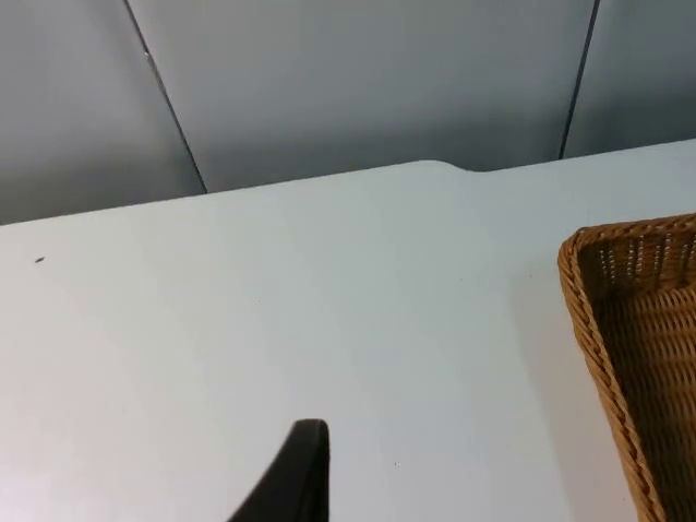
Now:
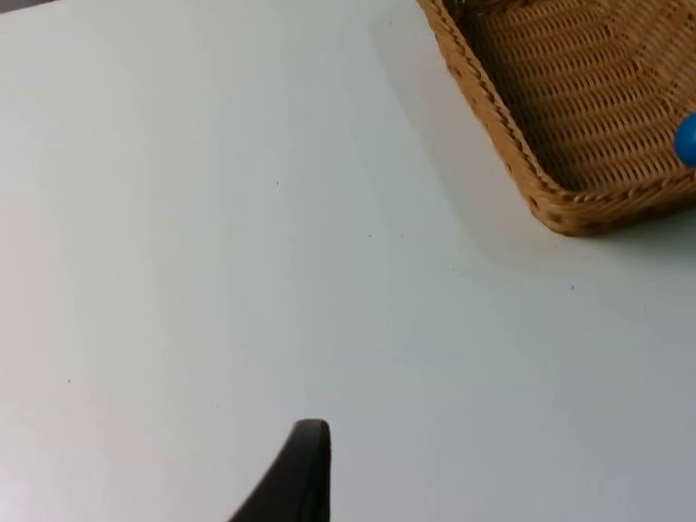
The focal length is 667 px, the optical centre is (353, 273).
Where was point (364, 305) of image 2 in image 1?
out of view
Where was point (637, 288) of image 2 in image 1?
out of view
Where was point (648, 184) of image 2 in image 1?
out of view
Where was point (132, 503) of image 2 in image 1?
out of view
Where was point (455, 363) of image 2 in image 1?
out of view
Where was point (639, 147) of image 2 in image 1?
out of view
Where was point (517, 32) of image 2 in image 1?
[671, 326]
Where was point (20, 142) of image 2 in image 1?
[163, 375]
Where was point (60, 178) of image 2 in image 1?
[194, 427]
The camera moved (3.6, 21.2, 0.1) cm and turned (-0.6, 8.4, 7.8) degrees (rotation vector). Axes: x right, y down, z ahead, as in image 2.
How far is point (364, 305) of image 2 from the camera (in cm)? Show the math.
Same point in image 1: out of view, so can't triangulate
Depth ≈ 43.9 cm
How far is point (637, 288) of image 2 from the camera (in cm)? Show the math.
Same point in image 1: out of view, so can't triangulate
Depth ≈ 43.5 cm
